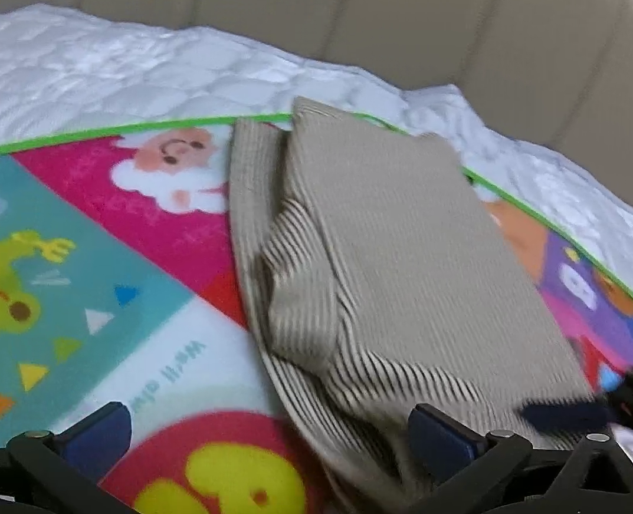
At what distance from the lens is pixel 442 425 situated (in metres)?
0.115

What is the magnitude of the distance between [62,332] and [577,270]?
1.353 ft

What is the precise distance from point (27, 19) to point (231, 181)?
49.3 cm

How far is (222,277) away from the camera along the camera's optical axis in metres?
0.242

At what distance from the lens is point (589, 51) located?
0.495m

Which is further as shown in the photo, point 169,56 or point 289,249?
point 169,56

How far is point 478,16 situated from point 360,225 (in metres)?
0.435

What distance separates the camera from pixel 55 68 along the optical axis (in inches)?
15.04

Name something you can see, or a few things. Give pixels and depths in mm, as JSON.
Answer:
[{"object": "striped garment", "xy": [391, 264], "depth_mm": 242}, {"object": "cartoon mat", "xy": [42, 240], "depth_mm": 222}]

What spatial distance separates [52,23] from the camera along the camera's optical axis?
18.51 inches

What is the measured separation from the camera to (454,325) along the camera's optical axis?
229 mm

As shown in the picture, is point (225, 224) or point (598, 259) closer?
point (225, 224)

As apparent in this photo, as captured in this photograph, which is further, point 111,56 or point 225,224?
point 111,56

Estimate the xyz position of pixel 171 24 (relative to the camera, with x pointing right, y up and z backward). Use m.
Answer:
(-0.190, 0.330, -0.533)

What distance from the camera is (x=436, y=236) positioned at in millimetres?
275

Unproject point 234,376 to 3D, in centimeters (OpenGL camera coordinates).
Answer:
(-3.8, -5.6, -20.1)

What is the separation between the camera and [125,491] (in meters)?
0.147

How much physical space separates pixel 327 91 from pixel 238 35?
0.551 feet
